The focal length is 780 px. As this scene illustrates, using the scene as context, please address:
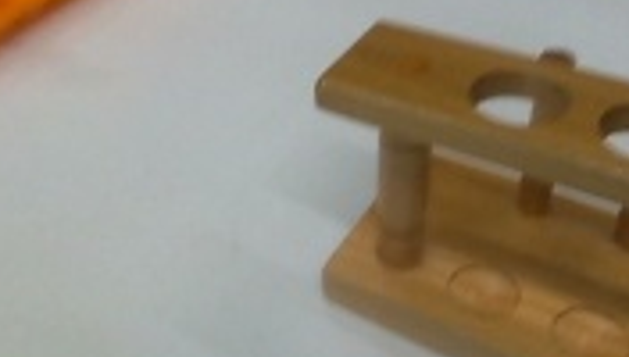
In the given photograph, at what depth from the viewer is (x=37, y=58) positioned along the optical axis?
36.5cm

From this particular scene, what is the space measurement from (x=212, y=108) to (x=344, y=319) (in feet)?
0.397

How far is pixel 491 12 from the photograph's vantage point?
374 mm

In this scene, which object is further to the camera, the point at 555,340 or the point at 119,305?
the point at 119,305

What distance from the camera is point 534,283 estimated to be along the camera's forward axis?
235mm

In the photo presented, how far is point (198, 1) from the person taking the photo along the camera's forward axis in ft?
1.307

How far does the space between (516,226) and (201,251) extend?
4.05 inches

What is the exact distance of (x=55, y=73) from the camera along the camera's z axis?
354 millimetres

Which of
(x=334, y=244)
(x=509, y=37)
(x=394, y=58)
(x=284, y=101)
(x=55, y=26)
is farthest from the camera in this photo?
(x=55, y=26)

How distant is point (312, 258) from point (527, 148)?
0.107 meters

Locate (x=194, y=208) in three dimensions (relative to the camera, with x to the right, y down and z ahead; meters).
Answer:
(-0.044, 0.011, 0.285)

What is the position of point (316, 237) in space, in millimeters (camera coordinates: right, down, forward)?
(0, 20, 272)

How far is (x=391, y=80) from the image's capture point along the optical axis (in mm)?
193

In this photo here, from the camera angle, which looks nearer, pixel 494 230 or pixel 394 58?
pixel 394 58

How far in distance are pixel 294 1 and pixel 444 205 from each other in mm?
173

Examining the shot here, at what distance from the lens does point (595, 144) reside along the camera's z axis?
172mm

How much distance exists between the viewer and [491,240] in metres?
0.248

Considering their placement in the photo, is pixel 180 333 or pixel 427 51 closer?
pixel 427 51

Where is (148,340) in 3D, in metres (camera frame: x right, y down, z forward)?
(-0.052, 0.050, 0.243)

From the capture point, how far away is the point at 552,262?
241mm

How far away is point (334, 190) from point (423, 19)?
0.124 metres

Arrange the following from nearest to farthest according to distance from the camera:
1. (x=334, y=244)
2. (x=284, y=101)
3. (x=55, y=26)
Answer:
1. (x=334, y=244)
2. (x=284, y=101)
3. (x=55, y=26)

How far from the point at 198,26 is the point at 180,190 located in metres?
0.120
